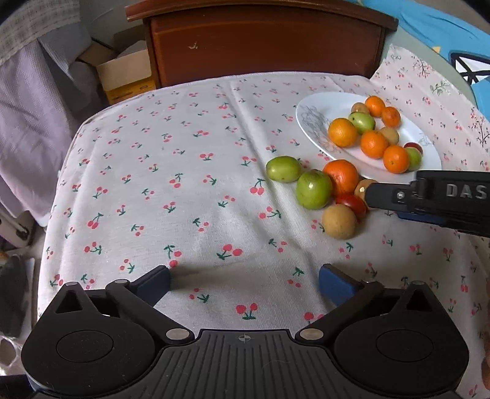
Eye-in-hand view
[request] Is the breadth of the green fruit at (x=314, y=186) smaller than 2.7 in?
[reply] yes
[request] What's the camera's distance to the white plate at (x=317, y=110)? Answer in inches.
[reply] approx. 10.7 in
